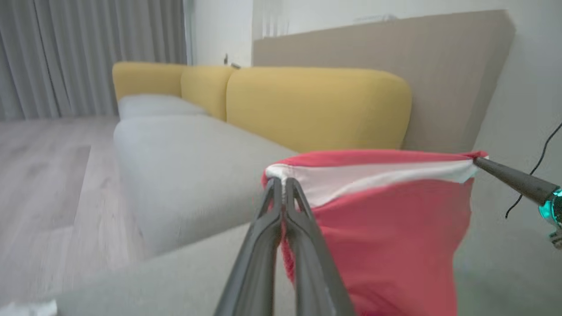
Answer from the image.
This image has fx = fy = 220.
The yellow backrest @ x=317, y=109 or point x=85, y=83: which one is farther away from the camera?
Point x=85, y=83
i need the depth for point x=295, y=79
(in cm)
98.7 cm
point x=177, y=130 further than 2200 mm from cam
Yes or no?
No
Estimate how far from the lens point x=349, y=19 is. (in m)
1.318 m
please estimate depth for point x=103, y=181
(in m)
1.222 m
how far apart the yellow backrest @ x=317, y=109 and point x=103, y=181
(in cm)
126.8 cm
